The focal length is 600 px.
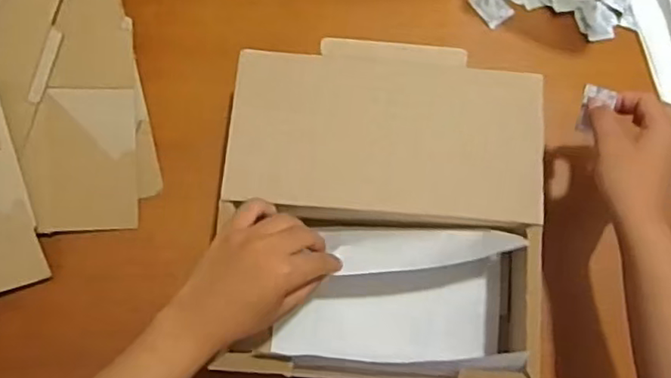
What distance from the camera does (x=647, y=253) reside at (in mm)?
422

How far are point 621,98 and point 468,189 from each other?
0.15m

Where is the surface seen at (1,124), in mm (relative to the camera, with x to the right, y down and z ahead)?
(-299, -56, 564)

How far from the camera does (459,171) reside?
20.48 inches

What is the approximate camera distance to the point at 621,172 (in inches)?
17.49

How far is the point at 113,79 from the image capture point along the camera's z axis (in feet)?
1.97

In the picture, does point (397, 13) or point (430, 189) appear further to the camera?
point (397, 13)

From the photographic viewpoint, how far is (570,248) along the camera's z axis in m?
0.58

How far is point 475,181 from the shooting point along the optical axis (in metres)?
0.51

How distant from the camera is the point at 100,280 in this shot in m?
0.58

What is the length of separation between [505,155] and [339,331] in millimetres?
224

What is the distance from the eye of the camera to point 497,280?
565 mm

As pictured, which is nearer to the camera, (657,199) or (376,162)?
(657,199)

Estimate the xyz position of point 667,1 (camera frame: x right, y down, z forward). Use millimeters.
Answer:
(340, -191, 605)

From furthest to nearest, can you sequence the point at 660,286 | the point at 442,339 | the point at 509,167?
the point at 442,339 > the point at 509,167 > the point at 660,286

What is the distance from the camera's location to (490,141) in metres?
0.52

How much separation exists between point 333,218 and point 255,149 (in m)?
0.09

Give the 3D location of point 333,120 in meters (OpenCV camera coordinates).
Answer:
(0.000, -0.059, 0.532)

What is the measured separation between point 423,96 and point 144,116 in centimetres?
27.4

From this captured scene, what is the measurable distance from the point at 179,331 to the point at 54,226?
9.14 inches

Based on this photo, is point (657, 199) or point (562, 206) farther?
point (562, 206)

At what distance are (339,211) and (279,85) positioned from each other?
0.12 meters

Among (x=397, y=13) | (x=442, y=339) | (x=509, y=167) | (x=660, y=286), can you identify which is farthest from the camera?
(x=397, y=13)
